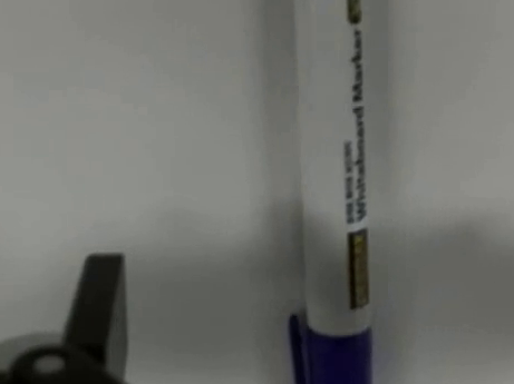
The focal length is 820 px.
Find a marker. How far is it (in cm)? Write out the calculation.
Pixel: (332, 321)
Endpoints: (301, 189), (366, 188)
Apparent size = sqrt((366 - 301)^2 + (189 - 188)^2) = 65 px
Actual size: about 1.5 cm
Depth = focal length * actual size / apparent size = 820 * 1.5 / 65 = 18.9 cm
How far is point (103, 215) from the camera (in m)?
0.205
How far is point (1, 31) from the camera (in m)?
0.192
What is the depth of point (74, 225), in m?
0.206
